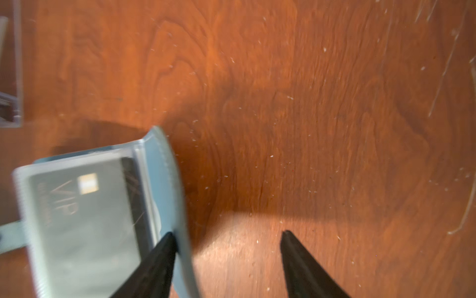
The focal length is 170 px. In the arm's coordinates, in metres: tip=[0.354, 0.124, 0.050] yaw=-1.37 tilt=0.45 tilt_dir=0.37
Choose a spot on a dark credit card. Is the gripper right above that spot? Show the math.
Dark credit card: pixel (85, 219)
Spot straight below the gripper: (230, 213)
Offset right in the picture ≈ -0.096 m
Offset up in the picture ≈ 0.003 m
Picture right, in the arm's axes = (cos(yaw), sin(yaw)) = (cos(-1.37), sin(-1.37)) = (0.199, -0.980)
Picture up, in the arm's axes = (-sin(yaw), cos(yaw)) = (0.980, 0.199)
Move = offset right · picture right + offset up · picture up = -0.096 · (0.199, -0.980) + 0.003 · (0.980, 0.199) = (-0.016, 0.095) m
Goal = tip + move = (0.354, 0.124) + (-0.016, 0.095) = (0.338, 0.219) m
Distance to move = √((-0.016)² + 0.095²) = 0.096 m
Lined up (within 0.02 m)? 0.096 ≥ 0.02, so no
